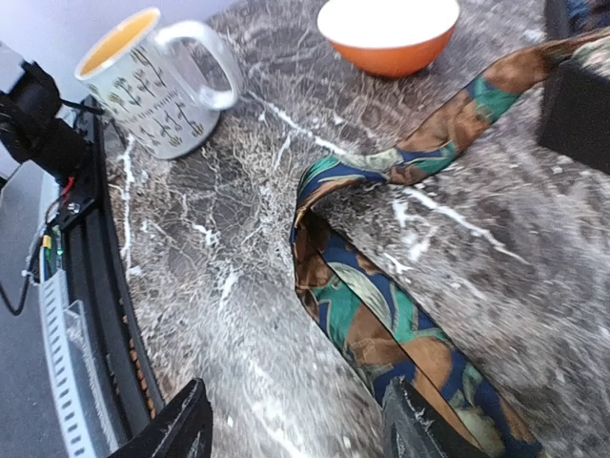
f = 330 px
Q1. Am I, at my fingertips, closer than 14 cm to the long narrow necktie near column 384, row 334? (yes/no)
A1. Yes

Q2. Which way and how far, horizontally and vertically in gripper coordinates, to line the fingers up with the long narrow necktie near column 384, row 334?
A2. Right 4.6 cm, down 3.4 cm

